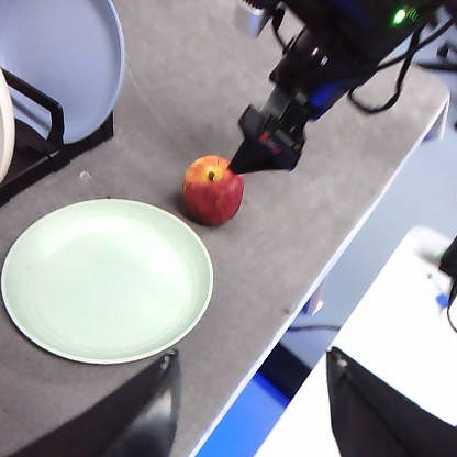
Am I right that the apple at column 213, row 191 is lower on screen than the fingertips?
nope
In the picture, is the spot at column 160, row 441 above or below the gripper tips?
below
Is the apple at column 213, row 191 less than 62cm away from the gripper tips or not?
yep
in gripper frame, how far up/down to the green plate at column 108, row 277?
12.0cm down
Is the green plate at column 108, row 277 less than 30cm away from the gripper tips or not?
nope
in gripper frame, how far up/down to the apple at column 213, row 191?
4.5cm down
